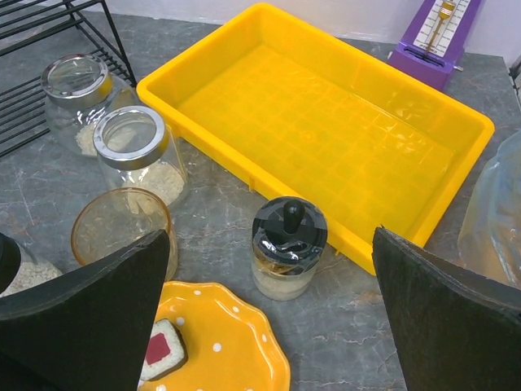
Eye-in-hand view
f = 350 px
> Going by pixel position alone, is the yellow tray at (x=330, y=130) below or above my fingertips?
In the 2D image, the yellow tray at (x=330, y=130) is above the fingertips.
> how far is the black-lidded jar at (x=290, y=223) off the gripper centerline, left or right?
My estimate is 15 mm right.
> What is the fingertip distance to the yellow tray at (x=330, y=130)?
About 355 mm.
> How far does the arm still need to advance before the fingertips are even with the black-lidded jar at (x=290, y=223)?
73 mm in the pointing direction.
